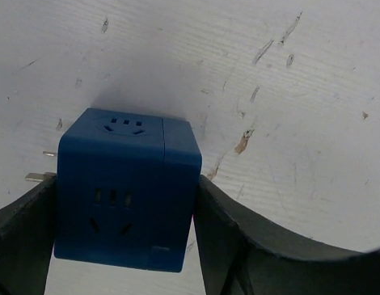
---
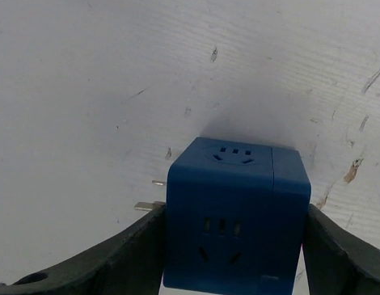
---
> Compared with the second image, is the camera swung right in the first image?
Yes.
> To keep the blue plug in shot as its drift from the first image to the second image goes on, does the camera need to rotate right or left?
Right.
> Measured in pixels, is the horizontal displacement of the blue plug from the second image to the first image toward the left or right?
Left.
